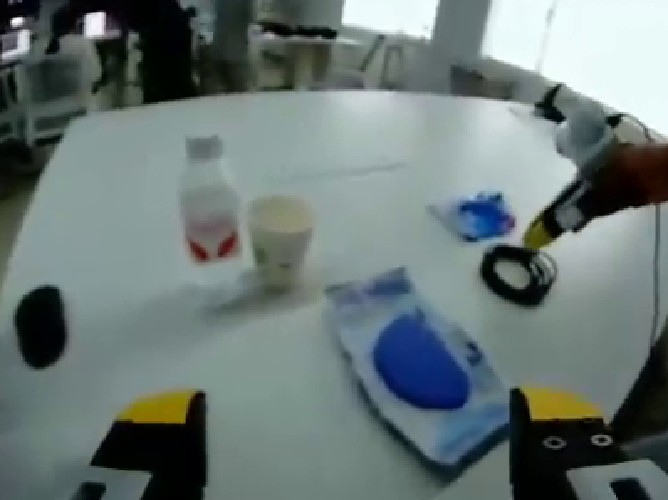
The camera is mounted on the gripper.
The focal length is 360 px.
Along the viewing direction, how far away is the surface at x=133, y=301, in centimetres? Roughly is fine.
34 cm
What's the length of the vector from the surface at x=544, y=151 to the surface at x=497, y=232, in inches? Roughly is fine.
26 in
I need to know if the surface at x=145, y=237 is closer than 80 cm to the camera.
yes
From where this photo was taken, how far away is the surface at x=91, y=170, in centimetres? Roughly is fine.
56 cm
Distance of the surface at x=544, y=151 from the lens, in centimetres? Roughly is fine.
96 cm
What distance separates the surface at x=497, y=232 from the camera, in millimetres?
525 mm
